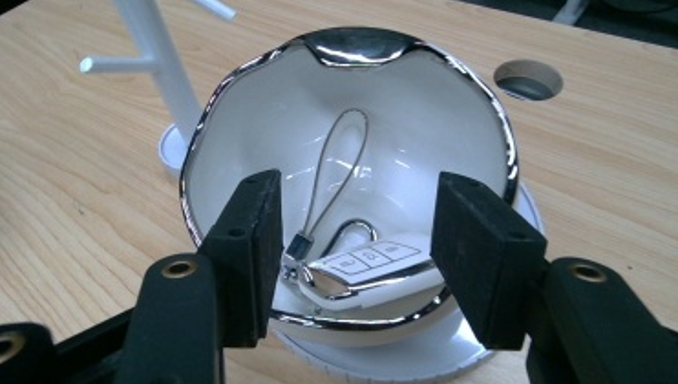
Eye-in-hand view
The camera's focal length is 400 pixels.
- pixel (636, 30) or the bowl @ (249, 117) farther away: pixel (636, 30)
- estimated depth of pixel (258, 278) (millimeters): 80
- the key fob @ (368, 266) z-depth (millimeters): 167
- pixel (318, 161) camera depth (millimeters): 213
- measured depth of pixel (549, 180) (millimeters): 253
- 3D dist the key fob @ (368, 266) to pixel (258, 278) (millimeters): 92
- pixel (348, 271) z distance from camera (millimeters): 164
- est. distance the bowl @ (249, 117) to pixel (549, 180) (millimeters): 188
